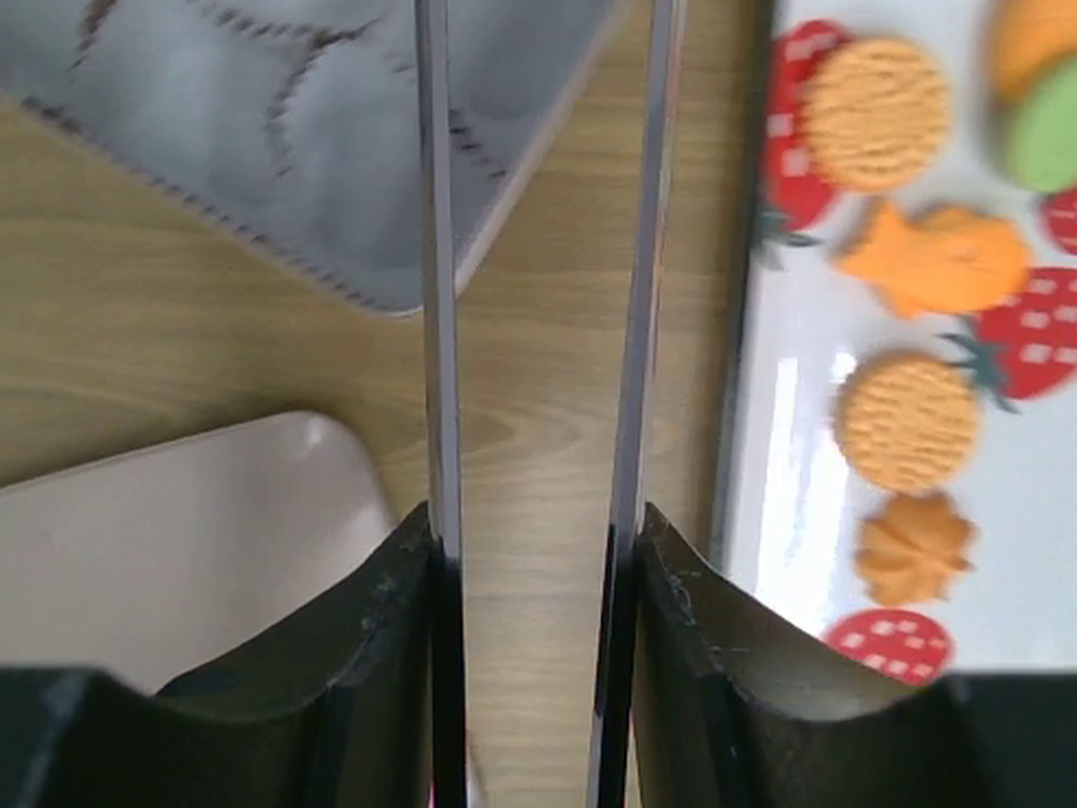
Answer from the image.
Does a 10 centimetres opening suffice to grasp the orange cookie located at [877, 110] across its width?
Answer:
Yes.
